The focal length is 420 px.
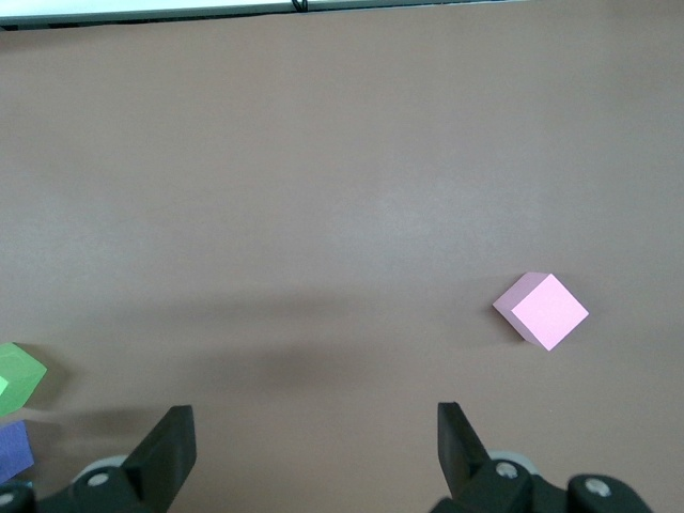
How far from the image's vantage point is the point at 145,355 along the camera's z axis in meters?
0.521

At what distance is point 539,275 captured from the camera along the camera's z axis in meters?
0.463

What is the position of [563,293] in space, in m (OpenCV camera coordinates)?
(0.232, 0.037, 0.436)

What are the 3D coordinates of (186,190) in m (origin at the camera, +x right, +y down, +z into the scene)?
(-0.199, -0.085, 0.520)

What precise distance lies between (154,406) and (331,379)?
22.8cm

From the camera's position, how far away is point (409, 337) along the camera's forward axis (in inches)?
19.94

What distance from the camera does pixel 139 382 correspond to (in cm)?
52.1

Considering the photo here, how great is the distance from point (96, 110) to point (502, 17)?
0.525 m

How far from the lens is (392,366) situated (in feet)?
1.664

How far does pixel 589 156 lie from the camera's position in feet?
1.633

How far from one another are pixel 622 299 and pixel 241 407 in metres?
0.485

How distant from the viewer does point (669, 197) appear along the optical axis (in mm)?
493

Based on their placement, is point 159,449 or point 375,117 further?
point 375,117

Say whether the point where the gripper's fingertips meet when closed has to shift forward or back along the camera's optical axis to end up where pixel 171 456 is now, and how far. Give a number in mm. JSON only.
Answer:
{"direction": "back", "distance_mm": 36}

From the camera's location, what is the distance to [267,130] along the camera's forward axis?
1.694ft

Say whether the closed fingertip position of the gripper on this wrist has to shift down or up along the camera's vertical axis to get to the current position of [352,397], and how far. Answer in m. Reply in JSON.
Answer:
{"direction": "down", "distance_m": 0.111}

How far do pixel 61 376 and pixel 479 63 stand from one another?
2.160 ft

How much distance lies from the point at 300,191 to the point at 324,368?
22.0 centimetres

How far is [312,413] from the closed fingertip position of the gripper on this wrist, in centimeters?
37.3

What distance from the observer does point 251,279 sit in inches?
20.28

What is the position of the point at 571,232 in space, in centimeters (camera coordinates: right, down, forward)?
(27.5, -3.1, 49.8)

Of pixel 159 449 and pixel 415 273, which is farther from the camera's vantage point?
pixel 415 273

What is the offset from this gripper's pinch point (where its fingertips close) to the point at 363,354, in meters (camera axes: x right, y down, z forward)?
(0.035, 0.058, 0.345)

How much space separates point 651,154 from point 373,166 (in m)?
0.335

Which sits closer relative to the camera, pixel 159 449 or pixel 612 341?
pixel 159 449
